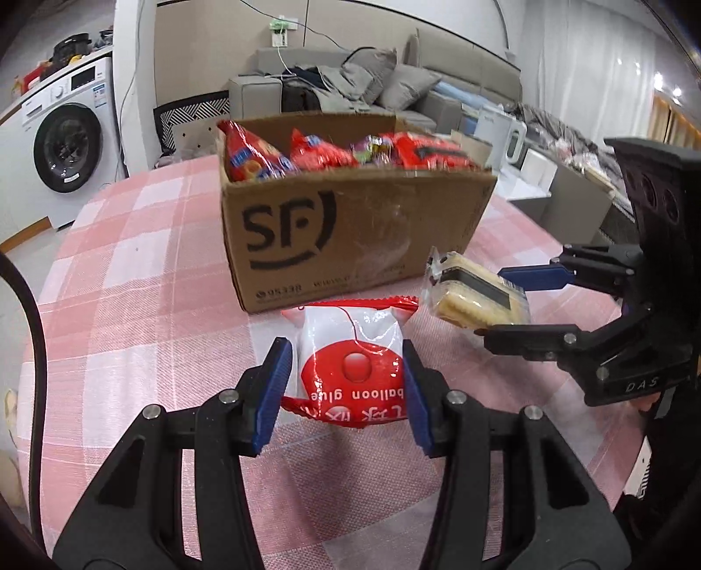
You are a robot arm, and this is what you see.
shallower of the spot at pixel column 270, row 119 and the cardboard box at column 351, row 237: cardboard box at column 351, row 237
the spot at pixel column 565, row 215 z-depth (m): 0.862
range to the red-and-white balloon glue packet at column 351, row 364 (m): 0.114
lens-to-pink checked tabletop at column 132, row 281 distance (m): 0.202
